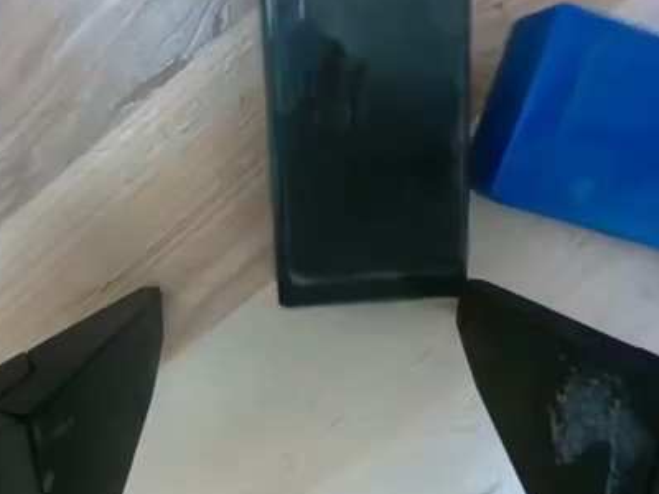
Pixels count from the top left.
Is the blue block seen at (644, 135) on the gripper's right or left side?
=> right
